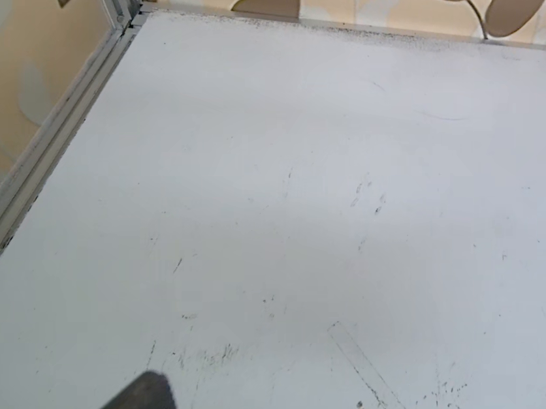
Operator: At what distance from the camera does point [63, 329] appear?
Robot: 40.2 cm
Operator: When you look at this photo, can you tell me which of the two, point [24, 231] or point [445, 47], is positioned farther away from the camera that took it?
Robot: Point [445, 47]
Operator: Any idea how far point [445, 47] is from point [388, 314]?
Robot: 35.5 cm
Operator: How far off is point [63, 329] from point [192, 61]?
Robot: 30.1 cm
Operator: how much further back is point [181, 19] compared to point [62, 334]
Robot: 20.5 cm
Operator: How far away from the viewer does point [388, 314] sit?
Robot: 36.7 cm
